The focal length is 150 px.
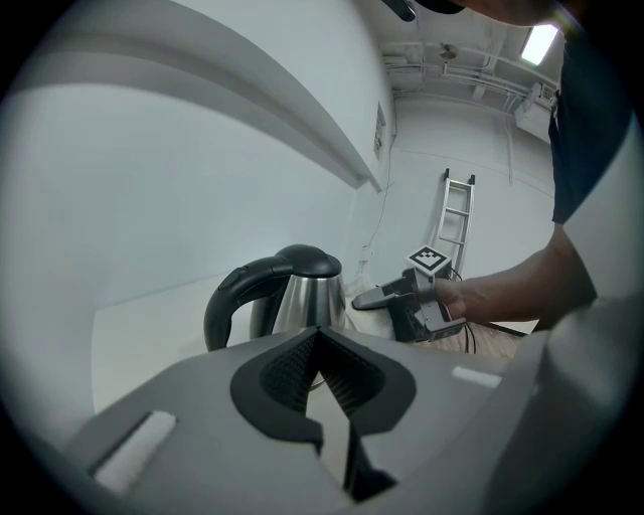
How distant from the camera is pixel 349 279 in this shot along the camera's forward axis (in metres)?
1.919

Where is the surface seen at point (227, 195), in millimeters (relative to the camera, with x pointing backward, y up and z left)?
(-436, 201, 309)

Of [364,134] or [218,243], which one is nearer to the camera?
[218,243]

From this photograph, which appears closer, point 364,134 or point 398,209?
point 364,134

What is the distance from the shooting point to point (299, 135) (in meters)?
0.601

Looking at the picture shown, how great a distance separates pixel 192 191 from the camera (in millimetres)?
335

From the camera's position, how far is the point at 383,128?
4.428ft

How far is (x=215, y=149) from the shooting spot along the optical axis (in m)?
0.344

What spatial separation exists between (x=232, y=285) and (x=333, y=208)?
1081 mm

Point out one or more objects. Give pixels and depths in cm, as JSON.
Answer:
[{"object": "kettle", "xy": [301, 291], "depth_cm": 15.8}]

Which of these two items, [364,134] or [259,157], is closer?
[259,157]

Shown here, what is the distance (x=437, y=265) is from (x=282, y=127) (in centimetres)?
71.9

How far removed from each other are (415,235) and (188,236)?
85.65 inches

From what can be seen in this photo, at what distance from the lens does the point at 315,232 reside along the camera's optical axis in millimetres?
993

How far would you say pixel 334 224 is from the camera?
1.216 metres

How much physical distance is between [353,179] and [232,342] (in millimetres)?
1442

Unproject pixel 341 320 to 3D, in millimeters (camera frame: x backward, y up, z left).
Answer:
(-189, -84, -26)

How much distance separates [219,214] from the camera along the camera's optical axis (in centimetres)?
43.3
